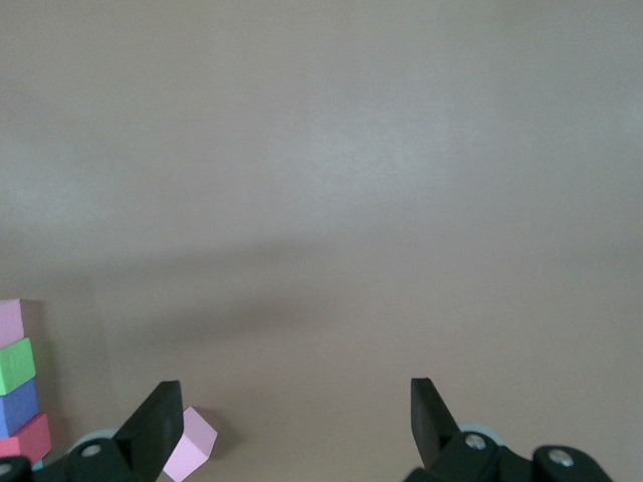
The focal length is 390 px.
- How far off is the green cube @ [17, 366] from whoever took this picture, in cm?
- I'd estimate 54.3 centimeters.
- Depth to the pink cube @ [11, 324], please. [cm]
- 54.7 centimeters, roughly.
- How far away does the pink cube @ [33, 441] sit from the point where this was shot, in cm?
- Around 55.8 centimeters.
